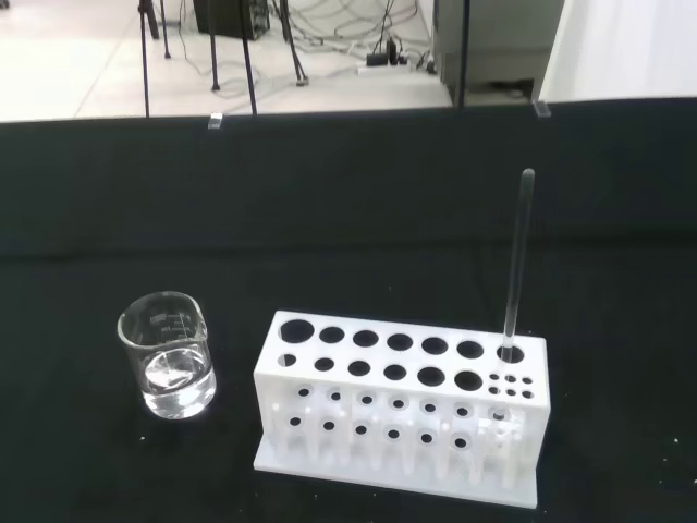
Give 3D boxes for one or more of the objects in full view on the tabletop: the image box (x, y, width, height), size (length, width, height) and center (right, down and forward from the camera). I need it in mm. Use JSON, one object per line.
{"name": "glass beaker", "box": [118, 291, 99, 128], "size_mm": [68, 66, 91], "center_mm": [-157, 86, 595]}

